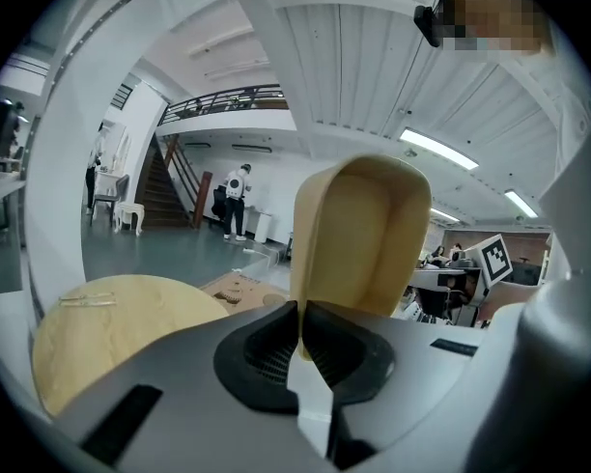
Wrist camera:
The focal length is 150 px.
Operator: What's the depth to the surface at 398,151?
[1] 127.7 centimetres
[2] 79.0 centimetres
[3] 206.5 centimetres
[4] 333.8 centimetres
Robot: 3
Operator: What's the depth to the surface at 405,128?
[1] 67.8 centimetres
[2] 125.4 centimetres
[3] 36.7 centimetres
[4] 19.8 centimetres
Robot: 2
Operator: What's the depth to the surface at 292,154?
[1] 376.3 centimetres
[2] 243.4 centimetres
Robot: 1
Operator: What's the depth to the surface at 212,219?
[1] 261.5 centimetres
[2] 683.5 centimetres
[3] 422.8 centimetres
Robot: 3
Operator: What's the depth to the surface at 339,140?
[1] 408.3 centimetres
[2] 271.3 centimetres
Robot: 2
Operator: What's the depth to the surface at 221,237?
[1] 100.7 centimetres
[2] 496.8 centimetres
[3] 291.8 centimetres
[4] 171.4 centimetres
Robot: 3
